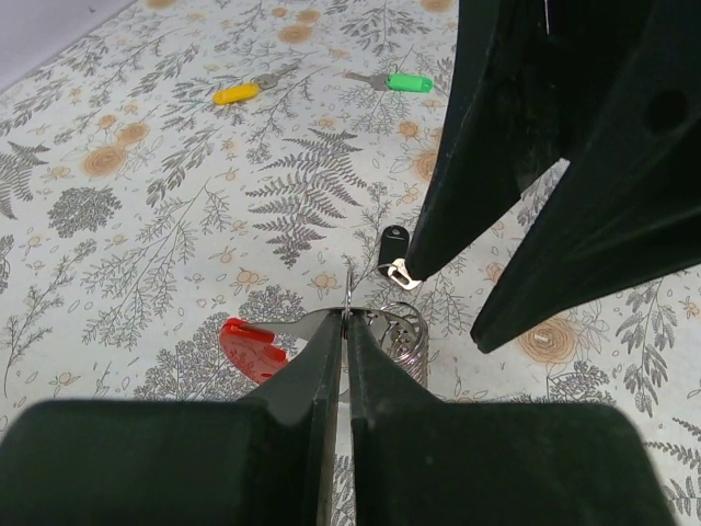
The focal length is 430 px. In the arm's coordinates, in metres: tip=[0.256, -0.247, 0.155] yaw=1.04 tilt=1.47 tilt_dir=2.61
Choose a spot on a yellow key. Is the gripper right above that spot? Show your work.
Yellow key: at (236, 94)
Spot straight below the gripper: (351, 425)
Gap right in the image ~ -0.117 m
Gap up in the image ~ 0.324 m
Image right, in the arm's axes = (cos(yaw), sin(yaw)) = (cos(1.04), sin(1.04)) = (0.506, 0.862)
Image up, in the arm's axes = (-sin(yaw), cos(yaw)) = (-0.862, 0.506)
Move = gap right * image right + gap up * image up = -0.117 * (0.506, 0.862) + 0.324 * (-0.862, 0.506) = (-0.338, 0.063) m
Goal = tip + move = (0.256, -0.247) + (-0.338, 0.063) = (-0.082, -0.184) m
Length of the move = sqrt((-0.338)**2 + 0.063**2) = 0.344 m
Lined up (within 0.02 m)? 0.344 >= 0.02, so no
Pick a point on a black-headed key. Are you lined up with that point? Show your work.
Black-headed key: at (392, 239)
Spot straight below the gripper: (351, 425)
Gap right in the image ~ 0.033 m
Gap up in the image ~ 0.139 m
Image right, in the arm's axes = (cos(yaw), sin(yaw)) = (cos(1.04), sin(1.04)) = (0.506, 0.862)
Image up, in the arm's axes = (-sin(yaw), cos(yaw)) = (-0.862, 0.506)
Move = gap right * image right + gap up * image up = 0.033 * (0.506, 0.862) + 0.139 * (-0.862, 0.506) = (-0.103, 0.099) m
Goal = tip + move = (0.256, -0.247) + (-0.103, 0.099) = (0.153, -0.148) m
Length of the move = sqrt((-0.103)**2 + 0.099**2) = 0.143 m
Lined up (within 0.02 m)? 0.143 >= 0.02, so no
